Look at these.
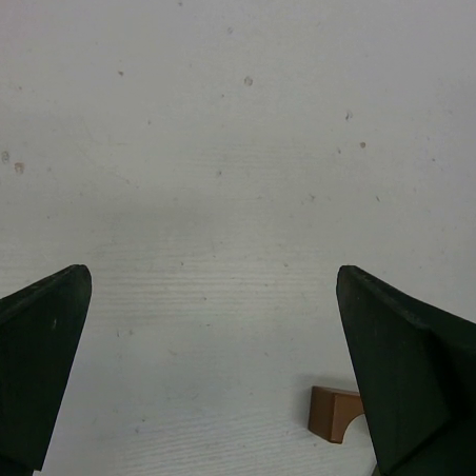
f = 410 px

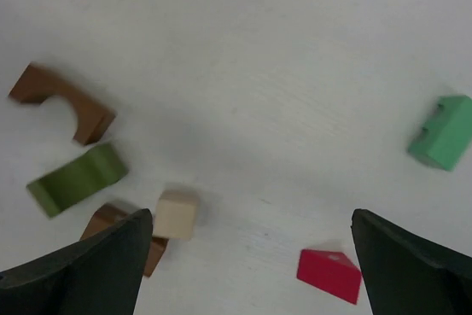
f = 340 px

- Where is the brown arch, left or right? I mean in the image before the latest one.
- Right.
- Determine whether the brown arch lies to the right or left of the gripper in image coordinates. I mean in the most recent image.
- Left.
